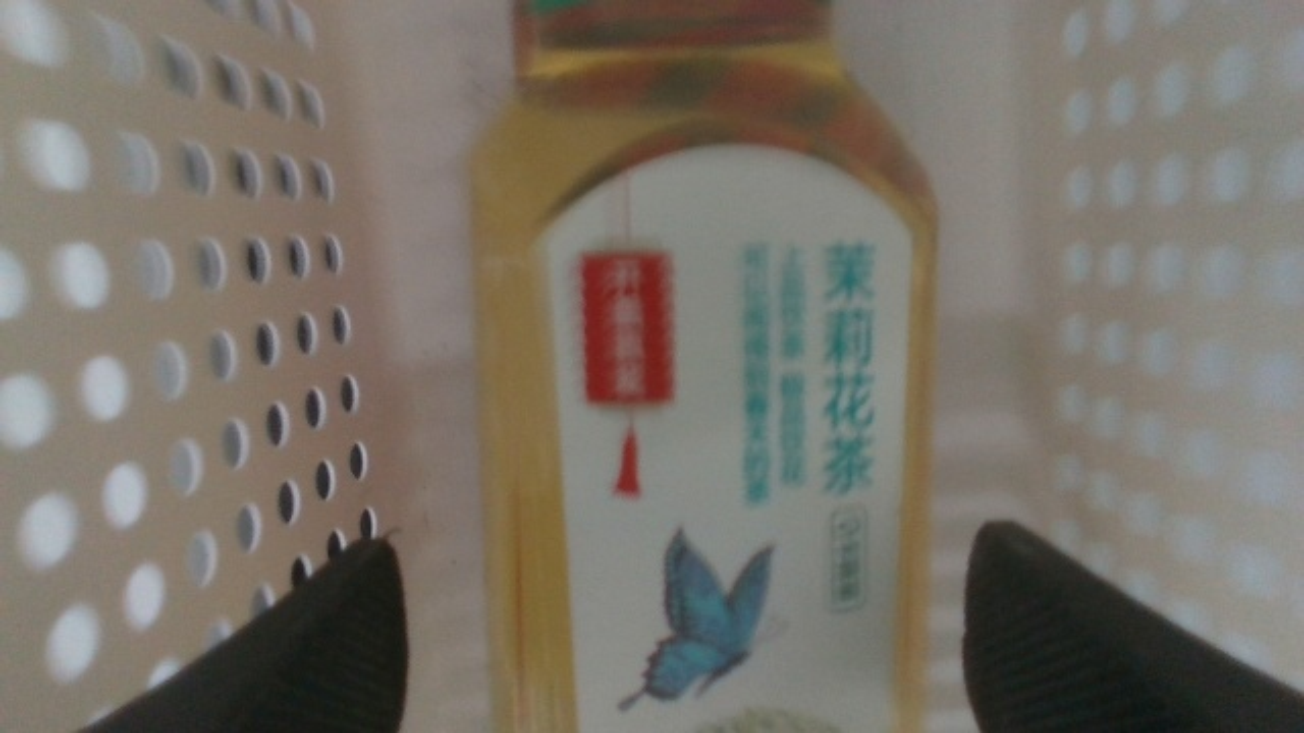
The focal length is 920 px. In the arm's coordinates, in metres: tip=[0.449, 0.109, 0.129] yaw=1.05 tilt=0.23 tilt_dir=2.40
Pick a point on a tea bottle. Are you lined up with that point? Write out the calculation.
Tea bottle: pixel (701, 387)
Spot straight below the gripper: (670, 545)
Offset right in the image: about 0.005 m
Offset up in the image: about 0.025 m
Image right, in the arm's axes = (cos(yaw), sin(yaw)) = (cos(1.05), sin(1.05)) = (0.498, 0.867)
Image up, in the arm's axes = (-sin(yaw), cos(yaw)) = (-0.867, 0.498)
Move = offset right * image right + offset up * image up = 0.005 * (0.498, 0.867) + 0.025 * (-0.867, 0.498) = (-0.019, 0.017) m
New position = tip + move = (0.449, 0.109) + (-0.019, 0.017) = (0.430, 0.126) m
Length of the move = sqrt((-0.019)^2 + 0.017^2) = 0.025 m
Lined up (within 0.02 m)? 0.025 >= 0.02, so no
